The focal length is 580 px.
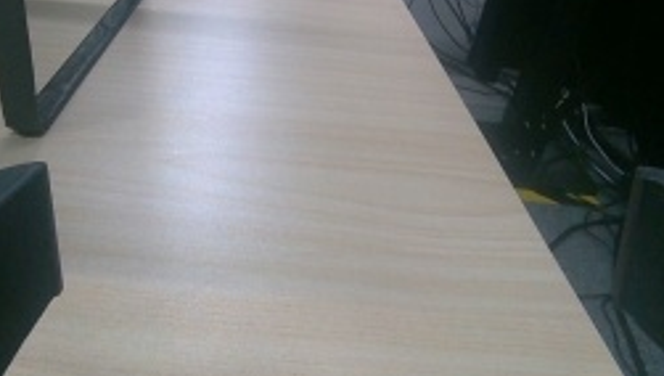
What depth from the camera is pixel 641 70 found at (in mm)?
1167

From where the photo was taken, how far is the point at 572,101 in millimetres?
1271

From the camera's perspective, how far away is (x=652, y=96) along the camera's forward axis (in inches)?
46.13

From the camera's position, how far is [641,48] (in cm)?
114.3

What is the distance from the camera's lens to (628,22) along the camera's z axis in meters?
1.187

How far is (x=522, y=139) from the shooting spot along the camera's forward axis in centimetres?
129.9
